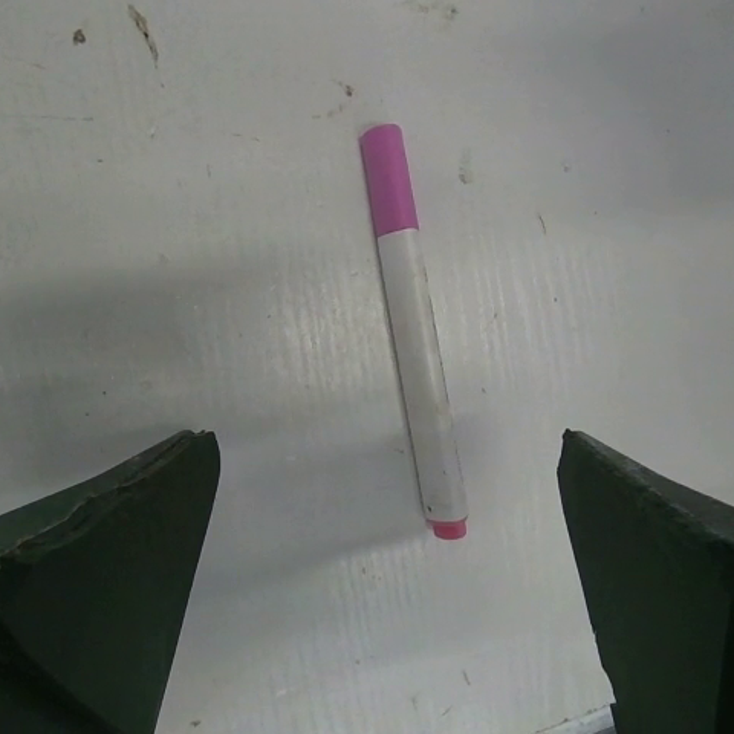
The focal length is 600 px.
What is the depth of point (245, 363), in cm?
17.0
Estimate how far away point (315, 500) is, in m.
0.18
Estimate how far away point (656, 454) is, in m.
0.21
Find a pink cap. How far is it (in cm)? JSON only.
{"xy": [381, 144], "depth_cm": 17.3}
